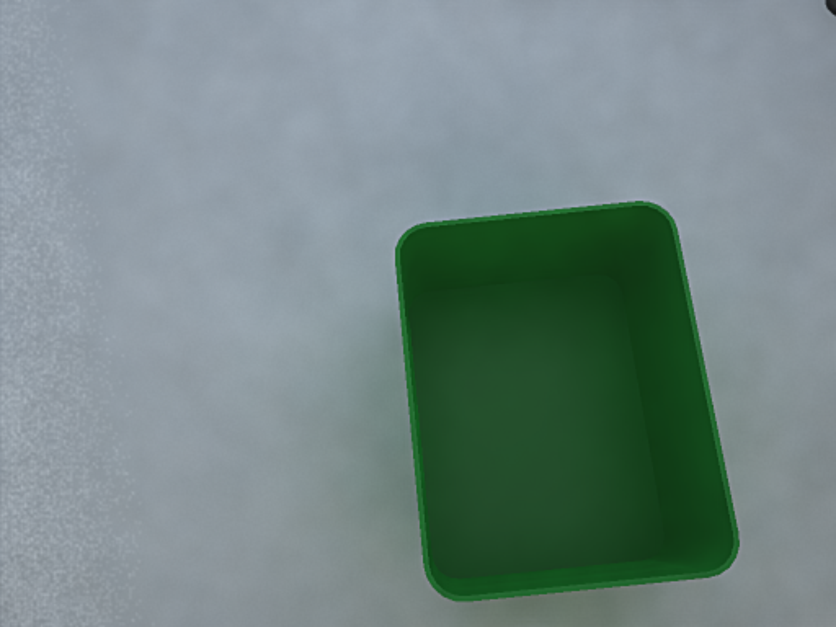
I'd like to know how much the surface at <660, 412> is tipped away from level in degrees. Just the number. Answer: 90
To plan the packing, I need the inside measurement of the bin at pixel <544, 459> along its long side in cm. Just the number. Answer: 11
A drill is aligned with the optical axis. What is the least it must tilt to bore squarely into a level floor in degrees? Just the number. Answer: 16
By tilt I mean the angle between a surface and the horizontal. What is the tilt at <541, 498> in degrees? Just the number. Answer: 0
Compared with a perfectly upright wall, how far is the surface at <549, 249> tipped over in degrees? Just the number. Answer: 0
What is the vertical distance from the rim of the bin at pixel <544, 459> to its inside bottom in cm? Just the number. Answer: 7
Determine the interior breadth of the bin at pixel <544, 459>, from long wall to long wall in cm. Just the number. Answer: 8
